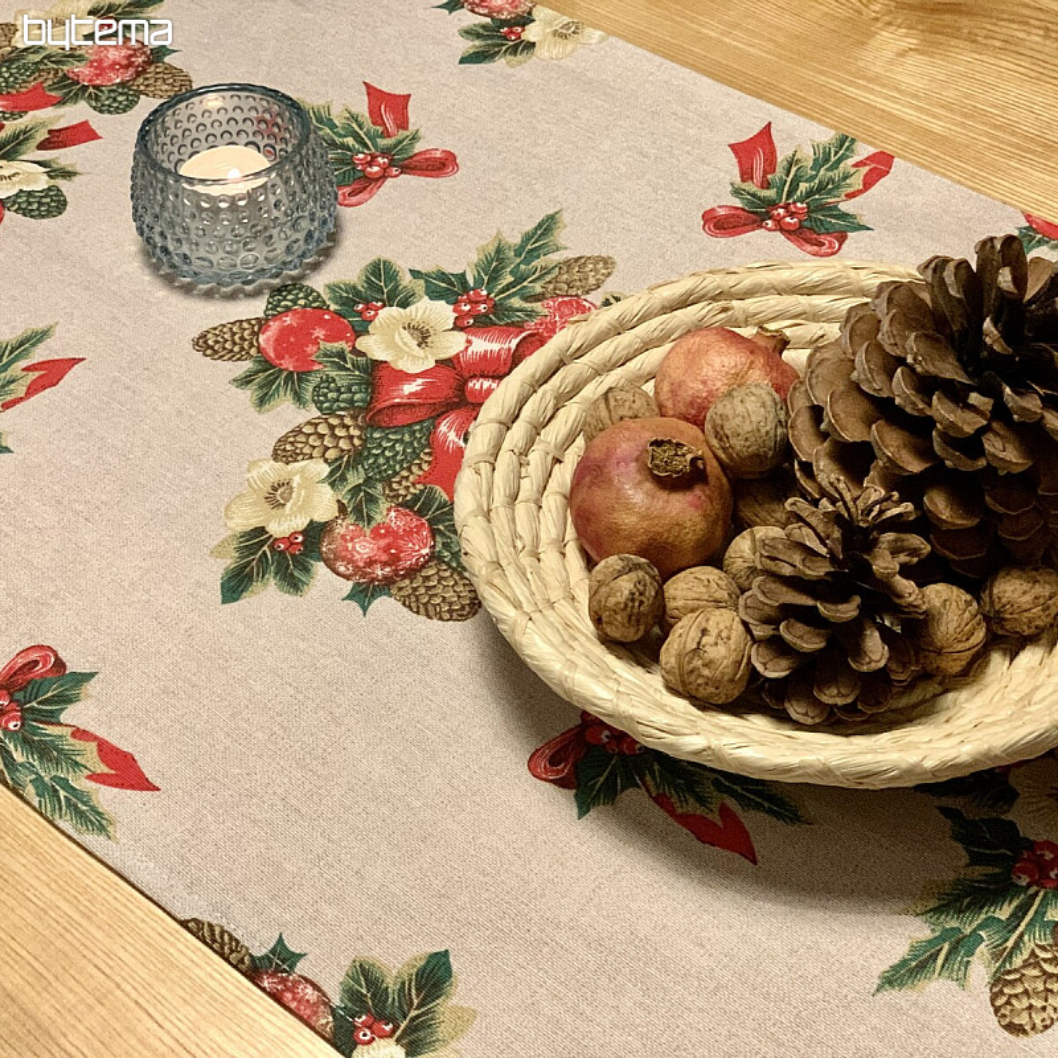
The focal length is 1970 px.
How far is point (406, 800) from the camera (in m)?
0.755
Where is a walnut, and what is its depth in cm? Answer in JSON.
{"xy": [708, 656], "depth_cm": 70.8}
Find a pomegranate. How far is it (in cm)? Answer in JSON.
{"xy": [651, 495], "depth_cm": 74.6}
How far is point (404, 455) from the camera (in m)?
0.877
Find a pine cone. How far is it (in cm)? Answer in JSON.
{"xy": [836, 605], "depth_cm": 68.3}
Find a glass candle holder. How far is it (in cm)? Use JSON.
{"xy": [238, 193], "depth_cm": 91.7}
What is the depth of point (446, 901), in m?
0.727
